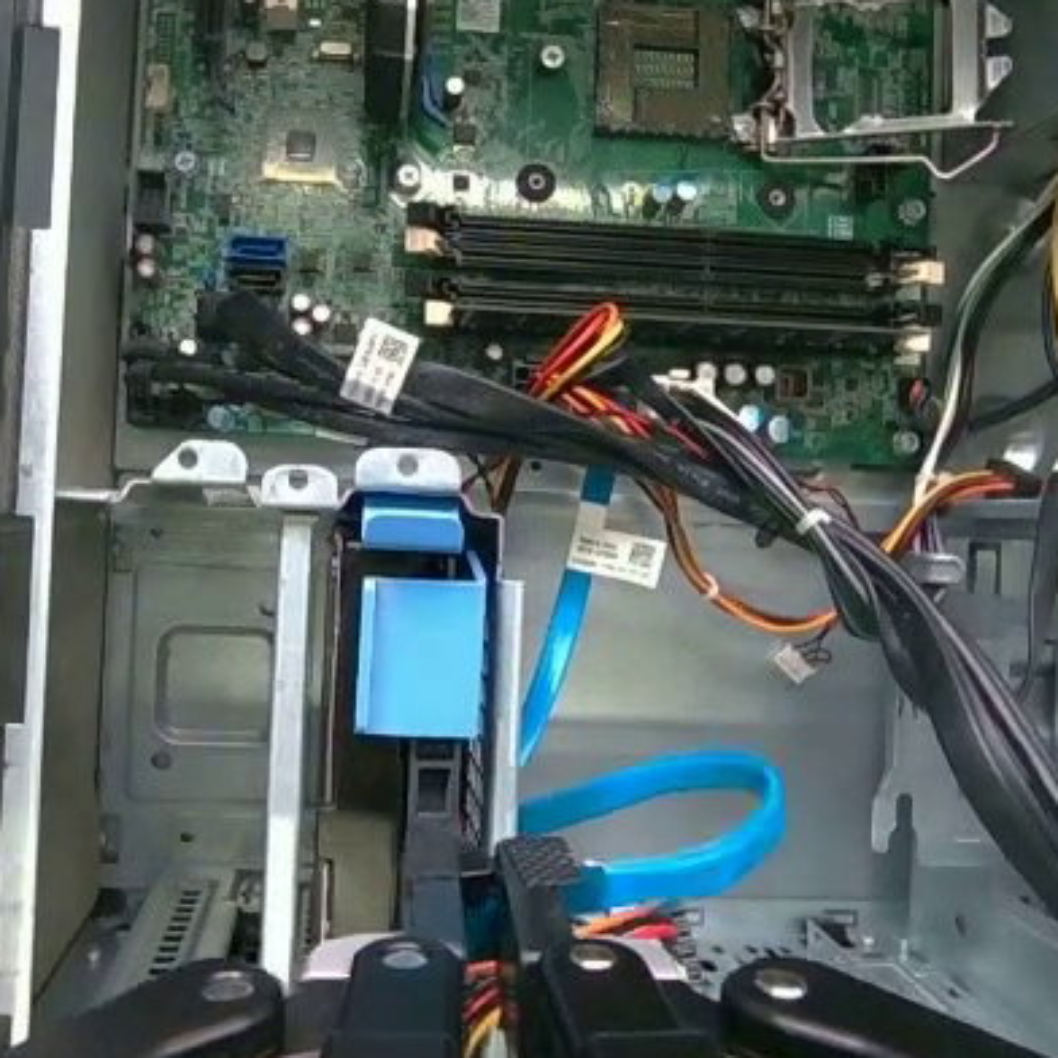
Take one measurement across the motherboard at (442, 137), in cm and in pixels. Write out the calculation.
Real size ≈ 23.0 cm
Opposite edges: (134, 135), (904, 141)
Size in the image = √((904 − 134)² + (141 − 135)²) = 770 px
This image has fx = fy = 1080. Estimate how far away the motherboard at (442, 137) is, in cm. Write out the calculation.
Depth = focal length × real size ÷ size in the image = 1080 × 23.0 ÷ 770 = 32.3 cm
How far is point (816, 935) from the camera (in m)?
0.328
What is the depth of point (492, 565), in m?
0.191
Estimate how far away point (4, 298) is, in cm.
16.1
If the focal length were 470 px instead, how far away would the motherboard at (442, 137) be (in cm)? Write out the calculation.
Depth = focal length × real size ÷ size in the image = 470 × 23.0 ÷ 770 = 14.0 cm
